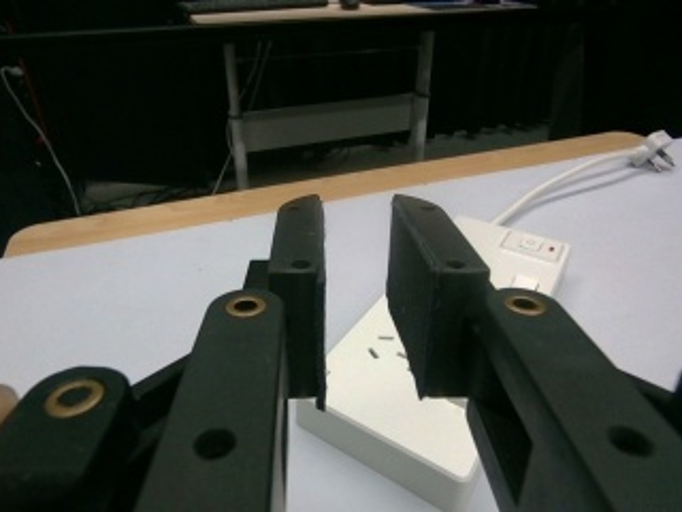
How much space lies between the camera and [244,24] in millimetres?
1096

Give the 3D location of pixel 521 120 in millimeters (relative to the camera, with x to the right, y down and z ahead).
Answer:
(1011, -762, 2634)

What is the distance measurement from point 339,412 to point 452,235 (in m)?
0.144

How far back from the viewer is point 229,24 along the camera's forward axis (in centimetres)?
109.1

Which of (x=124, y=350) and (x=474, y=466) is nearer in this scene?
(x=474, y=466)

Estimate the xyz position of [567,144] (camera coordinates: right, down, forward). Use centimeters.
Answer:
(31.0, -15.3, 64.3)

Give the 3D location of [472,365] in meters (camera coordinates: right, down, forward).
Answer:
(0.024, 0.020, 0.085)

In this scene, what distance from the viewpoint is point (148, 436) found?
0.065 metres

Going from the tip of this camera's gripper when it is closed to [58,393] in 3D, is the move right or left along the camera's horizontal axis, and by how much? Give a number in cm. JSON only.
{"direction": "left", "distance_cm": 4.2}

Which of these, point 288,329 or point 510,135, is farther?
point 510,135

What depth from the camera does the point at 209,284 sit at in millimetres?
340

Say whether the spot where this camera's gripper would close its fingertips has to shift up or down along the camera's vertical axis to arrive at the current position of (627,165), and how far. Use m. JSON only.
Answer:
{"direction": "up", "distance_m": 0.106}

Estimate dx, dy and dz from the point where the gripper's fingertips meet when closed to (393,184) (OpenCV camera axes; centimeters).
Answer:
(5.1, -8.1, 40.2)

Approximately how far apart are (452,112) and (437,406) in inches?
97.12

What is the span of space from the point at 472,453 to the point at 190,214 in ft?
1.169

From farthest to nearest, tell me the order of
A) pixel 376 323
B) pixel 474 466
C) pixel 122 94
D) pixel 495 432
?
pixel 122 94, pixel 376 323, pixel 474 466, pixel 495 432

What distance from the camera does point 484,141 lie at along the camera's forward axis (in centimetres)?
250.9

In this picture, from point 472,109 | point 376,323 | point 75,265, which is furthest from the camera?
point 472,109

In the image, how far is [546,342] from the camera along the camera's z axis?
69 mm

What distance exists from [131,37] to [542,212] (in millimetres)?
960

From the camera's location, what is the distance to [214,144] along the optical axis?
1.906m

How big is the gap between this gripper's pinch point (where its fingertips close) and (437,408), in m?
0.132

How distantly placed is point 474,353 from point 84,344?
276mm

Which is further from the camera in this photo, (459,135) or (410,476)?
(459,135)

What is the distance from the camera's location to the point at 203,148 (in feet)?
6.256

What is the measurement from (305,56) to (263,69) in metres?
0.195

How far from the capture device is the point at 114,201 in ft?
6.502
